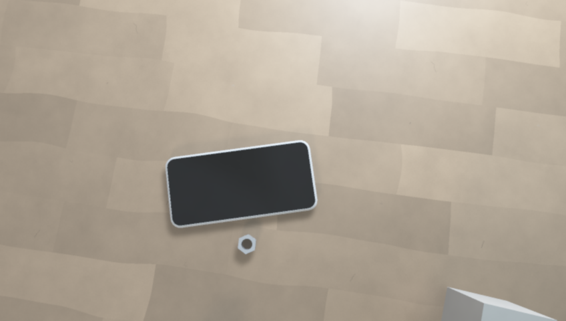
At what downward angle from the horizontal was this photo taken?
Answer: approx. 83°
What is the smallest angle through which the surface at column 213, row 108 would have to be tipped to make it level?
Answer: approx. 0°
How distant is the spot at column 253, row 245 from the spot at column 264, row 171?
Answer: approx. 2.8 inches
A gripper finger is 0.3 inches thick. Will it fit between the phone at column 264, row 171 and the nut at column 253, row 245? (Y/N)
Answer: Y
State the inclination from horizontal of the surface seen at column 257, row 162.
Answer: approx. 0°
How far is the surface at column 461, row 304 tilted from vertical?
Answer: approx. 0°
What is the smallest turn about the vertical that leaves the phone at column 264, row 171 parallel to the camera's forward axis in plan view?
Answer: approx. 84°
